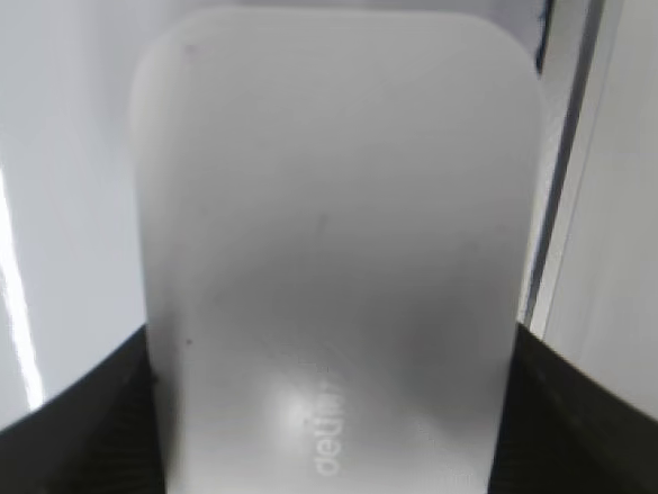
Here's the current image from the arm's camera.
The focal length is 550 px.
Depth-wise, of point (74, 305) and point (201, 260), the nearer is point (201, 260).
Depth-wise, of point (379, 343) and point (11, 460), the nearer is point (11, 460).
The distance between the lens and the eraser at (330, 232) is 81mm.
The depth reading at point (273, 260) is 83mm.
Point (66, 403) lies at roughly 81mm from the camera.
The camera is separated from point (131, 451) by 85mm.
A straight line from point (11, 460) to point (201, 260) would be 34mm long.
